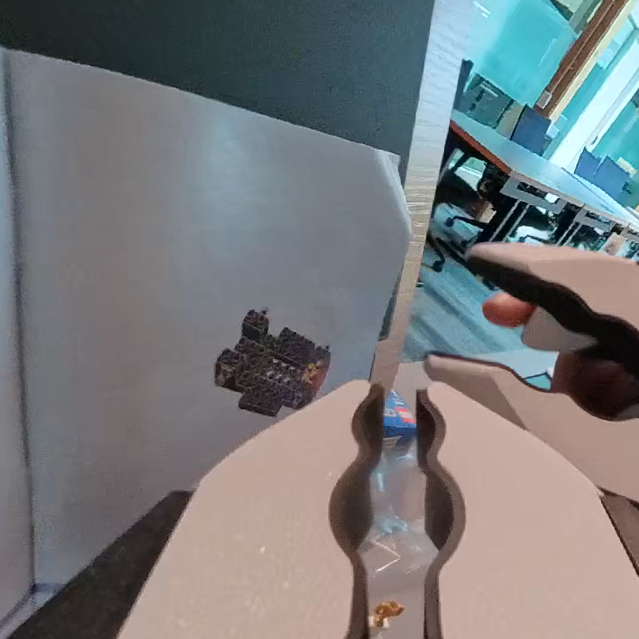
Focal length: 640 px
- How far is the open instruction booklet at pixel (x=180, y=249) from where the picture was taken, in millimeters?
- Approximately 133 mm.
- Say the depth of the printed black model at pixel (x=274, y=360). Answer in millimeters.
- Looks like 165 mm.
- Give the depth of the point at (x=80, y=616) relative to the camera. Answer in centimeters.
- 7.3 cm, roughly.
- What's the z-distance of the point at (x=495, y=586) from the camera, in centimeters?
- 7.2 cm from the camera.
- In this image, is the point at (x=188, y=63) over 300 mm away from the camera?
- No
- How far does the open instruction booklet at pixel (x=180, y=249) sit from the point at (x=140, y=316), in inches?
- It comes to 0.6 in.
